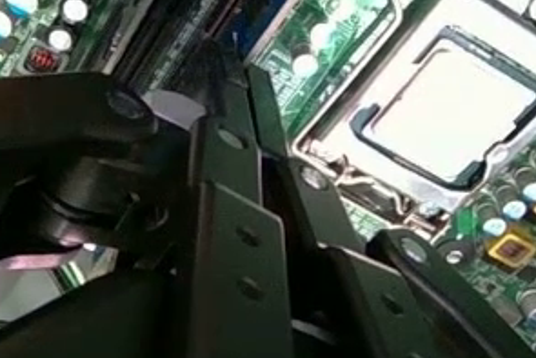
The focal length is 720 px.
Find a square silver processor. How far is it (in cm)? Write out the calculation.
Pixel: (469, 80)
Edge pixels: (382, 182), (521, 19)
Apparent span = √((521 - 382)² + (182 - 19)²) = 214 px
Real span ≈ 5.4 cm
Distance from the camera = focal length × real span / apparent span = 720 × 5.4 / 214 = 18.2 cm
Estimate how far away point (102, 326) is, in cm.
8.1
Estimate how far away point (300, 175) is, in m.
0.129
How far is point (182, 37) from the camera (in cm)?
17.8
